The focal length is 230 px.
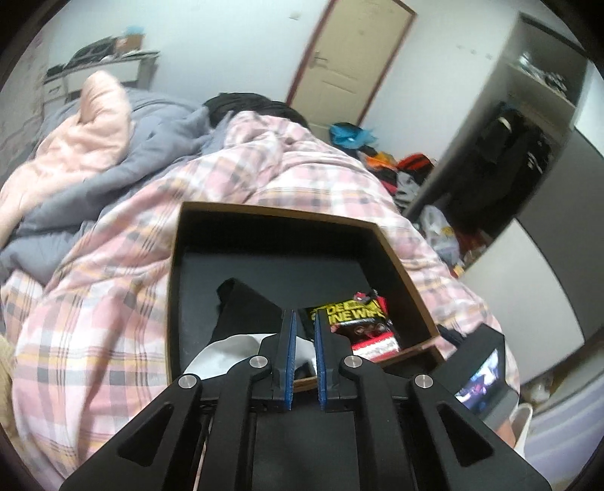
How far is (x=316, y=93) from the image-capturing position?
1.77 m

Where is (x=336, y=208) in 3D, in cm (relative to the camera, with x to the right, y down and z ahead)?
(6.2, -8.8, 42.5)

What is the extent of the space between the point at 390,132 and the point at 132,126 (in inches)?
83.52

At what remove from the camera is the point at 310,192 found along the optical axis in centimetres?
41.3

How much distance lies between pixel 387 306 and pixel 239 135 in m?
0.49

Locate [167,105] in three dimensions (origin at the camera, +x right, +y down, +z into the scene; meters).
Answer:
(-0.376, -0.414, 0.457)

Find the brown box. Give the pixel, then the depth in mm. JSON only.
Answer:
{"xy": [395, 260], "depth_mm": 353}

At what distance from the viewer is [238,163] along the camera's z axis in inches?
14.64

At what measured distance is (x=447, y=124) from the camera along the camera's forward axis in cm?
136.0

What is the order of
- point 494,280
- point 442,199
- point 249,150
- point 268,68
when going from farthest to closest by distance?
point 268,68, point 442,199, point 494,280, point 249,150

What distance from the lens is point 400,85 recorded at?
1641 mm

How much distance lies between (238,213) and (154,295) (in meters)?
0.15

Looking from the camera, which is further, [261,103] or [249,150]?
[261,103]

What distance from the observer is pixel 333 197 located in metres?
0.43

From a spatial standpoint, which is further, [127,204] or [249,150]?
[249,150]

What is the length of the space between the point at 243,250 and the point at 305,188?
163mm

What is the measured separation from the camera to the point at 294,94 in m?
1.72

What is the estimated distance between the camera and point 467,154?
37.37 inches
